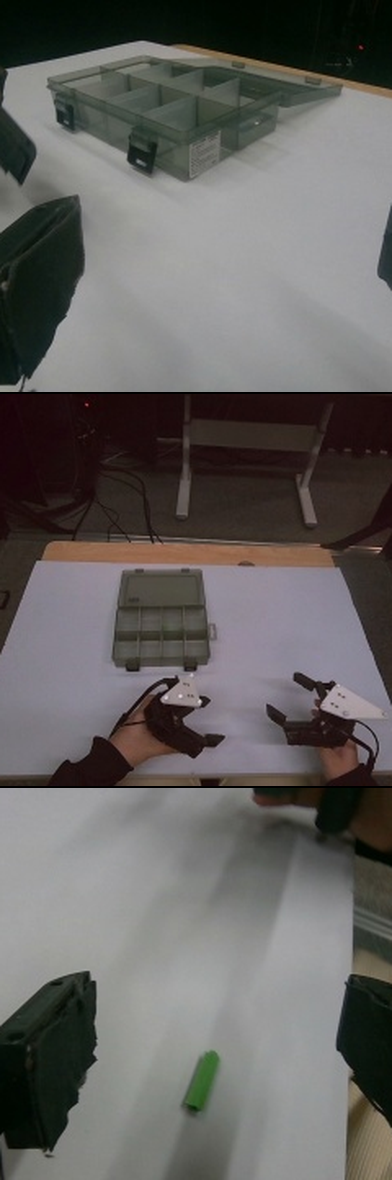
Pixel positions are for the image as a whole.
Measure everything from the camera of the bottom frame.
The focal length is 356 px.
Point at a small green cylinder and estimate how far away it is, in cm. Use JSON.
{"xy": [203, 1081], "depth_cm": 14.3}
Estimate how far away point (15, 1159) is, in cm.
11.9
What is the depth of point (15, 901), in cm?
18.0
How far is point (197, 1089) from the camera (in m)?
0.140
